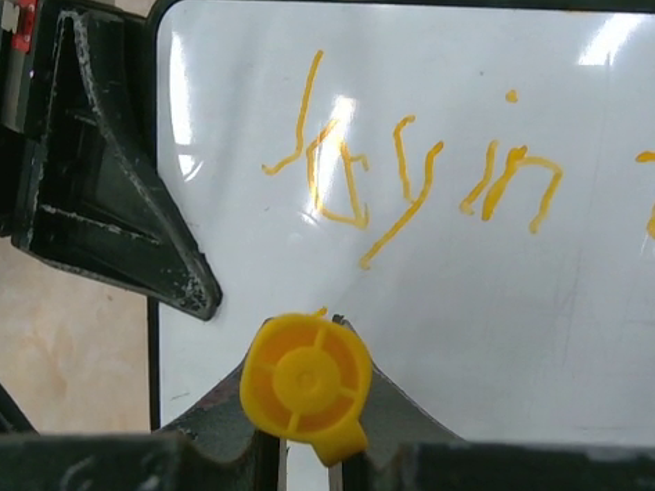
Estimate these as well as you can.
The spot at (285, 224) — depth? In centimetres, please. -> Roughly 20.3 centimetres
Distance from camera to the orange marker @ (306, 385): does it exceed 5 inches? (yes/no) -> No
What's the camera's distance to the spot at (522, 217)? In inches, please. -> Roughly 6.7 inches
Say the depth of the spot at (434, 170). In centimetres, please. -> Roughly 17.8 centimetres
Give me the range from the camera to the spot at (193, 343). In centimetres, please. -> Roughly 23.1 centimetres
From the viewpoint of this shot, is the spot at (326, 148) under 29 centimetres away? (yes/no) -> Yes
